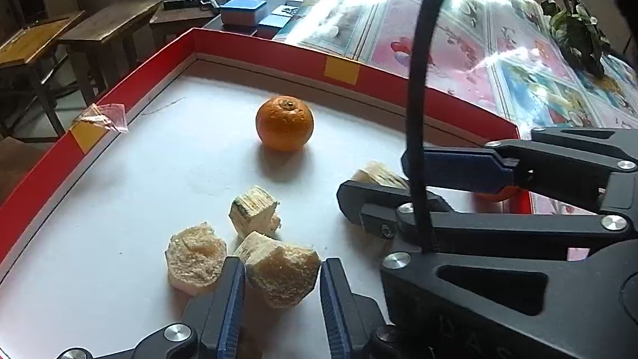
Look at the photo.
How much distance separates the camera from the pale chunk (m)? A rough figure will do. 0.11
